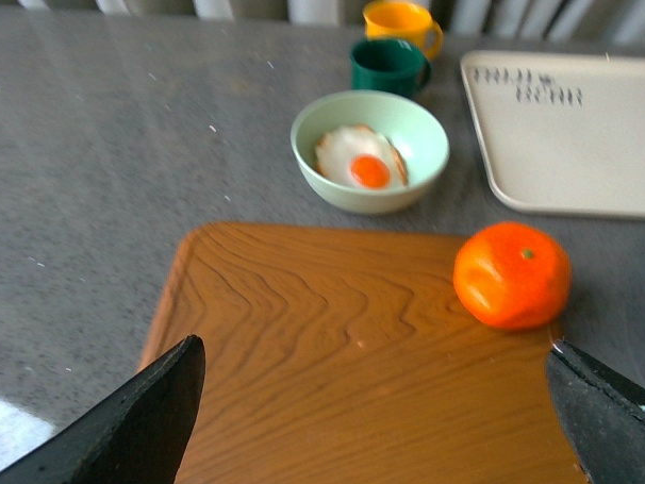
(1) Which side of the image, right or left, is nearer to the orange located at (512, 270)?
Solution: right
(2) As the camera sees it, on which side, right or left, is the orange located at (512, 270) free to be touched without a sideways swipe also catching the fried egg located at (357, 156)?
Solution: right
